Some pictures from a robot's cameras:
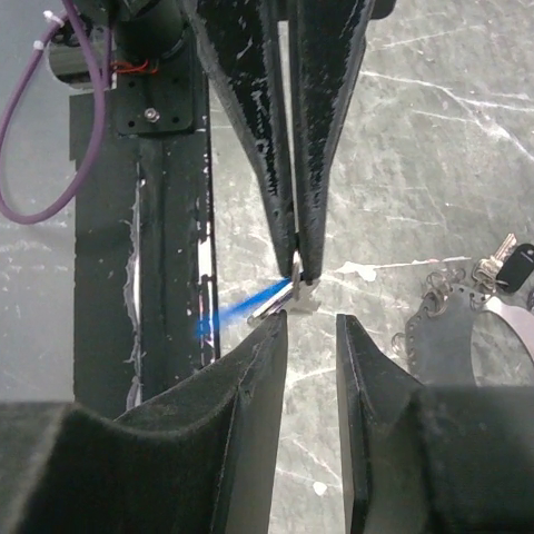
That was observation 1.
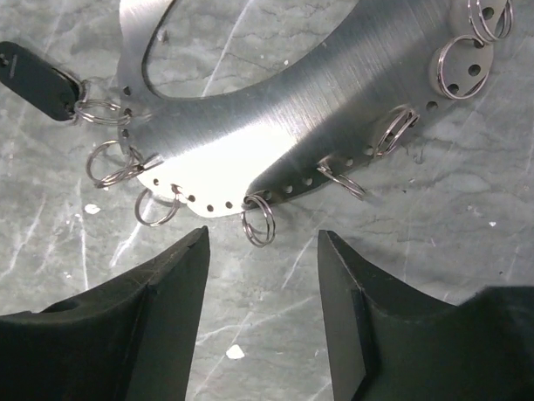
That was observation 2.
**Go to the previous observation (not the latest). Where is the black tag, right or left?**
right

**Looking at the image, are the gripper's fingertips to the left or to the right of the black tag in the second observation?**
right

